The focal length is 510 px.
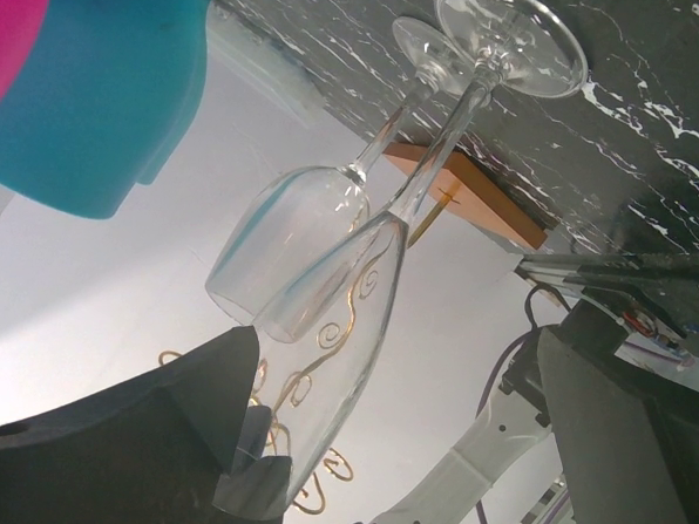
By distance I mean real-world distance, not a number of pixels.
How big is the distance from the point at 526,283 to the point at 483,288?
2.84 inches

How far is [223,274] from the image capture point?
274 mm

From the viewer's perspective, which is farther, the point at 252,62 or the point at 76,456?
the point at 252,62

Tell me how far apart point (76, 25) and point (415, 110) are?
0.278 meters

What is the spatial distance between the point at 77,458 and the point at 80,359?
0.954 meters

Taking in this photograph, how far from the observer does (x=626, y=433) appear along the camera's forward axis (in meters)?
0.085

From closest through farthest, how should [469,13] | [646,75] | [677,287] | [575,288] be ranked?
[646,75]
[469,13]
[677,287]
[575,288]

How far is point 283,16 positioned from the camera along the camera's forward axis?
456 mm

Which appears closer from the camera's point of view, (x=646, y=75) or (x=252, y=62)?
(x=646, y=75)

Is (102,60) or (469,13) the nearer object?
(102,60)

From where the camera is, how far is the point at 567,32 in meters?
0.173

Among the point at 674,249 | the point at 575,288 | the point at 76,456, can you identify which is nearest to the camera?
the point at 76,456

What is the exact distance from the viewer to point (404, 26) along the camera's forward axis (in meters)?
0.272

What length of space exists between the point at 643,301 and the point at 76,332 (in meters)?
0.878

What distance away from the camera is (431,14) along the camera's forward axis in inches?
9.53

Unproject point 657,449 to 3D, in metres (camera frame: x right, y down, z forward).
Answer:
(0.049, 0.030, 0.075)

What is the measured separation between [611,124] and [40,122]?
0.723 feet

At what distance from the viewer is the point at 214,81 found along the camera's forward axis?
2.898 feet

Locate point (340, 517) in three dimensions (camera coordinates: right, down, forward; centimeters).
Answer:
(-1.3, 44.3, 87.4)

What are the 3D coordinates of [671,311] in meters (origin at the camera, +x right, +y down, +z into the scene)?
(0.270, 0.041, 0.397)

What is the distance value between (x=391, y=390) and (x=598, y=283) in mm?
459

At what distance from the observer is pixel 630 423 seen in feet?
0.275

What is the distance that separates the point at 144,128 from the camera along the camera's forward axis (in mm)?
215
